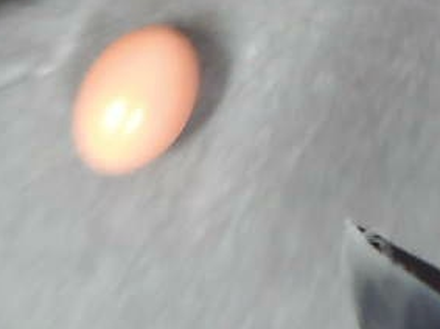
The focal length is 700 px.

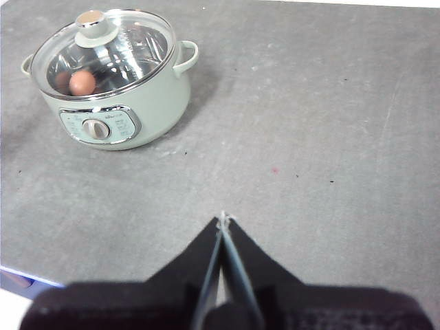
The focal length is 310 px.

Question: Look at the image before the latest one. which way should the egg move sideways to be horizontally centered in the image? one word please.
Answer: right

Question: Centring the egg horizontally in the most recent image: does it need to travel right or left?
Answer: right

